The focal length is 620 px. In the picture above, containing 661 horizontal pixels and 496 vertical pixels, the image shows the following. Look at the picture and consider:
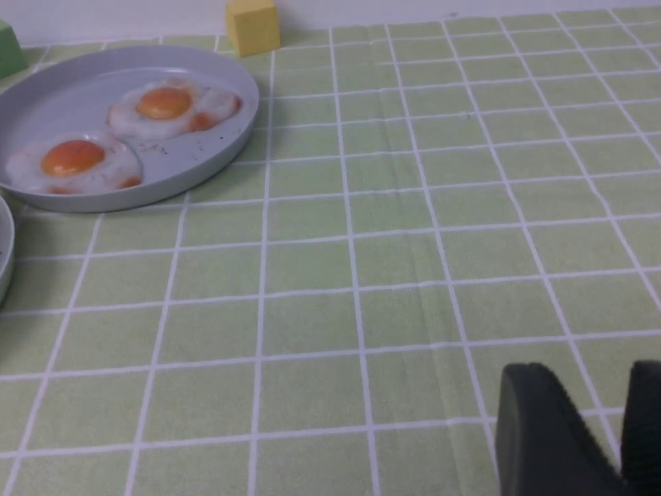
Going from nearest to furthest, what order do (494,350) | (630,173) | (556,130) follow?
(494,350) < (630,173) < (556,130)

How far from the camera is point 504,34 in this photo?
0.511 m

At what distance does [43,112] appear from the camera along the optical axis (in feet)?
1.489

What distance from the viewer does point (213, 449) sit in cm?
25.5

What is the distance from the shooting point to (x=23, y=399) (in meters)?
0.278

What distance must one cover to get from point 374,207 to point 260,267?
0.257 ft

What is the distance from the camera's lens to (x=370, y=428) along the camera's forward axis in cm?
25.8

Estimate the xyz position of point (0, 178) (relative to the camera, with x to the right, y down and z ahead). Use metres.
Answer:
(-0.203, -0.043, 0.390)

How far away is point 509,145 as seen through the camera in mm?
400

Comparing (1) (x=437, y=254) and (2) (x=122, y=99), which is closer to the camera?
(1) (x=437, y=254)

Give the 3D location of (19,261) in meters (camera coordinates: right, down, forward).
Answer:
(-0.169, 0.007, 0.343)

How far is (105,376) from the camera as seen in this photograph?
0.284m

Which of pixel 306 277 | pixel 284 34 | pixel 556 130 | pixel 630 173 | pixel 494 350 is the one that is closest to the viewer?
pixel 494 350

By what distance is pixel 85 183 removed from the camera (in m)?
0.377

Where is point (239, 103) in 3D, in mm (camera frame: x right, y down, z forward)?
(-64, -101, 441)

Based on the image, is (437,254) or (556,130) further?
(556,130)

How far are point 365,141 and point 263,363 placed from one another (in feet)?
0.608

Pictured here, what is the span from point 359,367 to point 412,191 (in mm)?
131

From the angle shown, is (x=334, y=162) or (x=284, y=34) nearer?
(x=334, y=162)

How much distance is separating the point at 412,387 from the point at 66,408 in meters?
0.151

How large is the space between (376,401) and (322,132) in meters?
0.213

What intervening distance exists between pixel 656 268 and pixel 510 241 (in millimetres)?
72

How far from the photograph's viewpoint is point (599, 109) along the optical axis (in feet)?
1.394
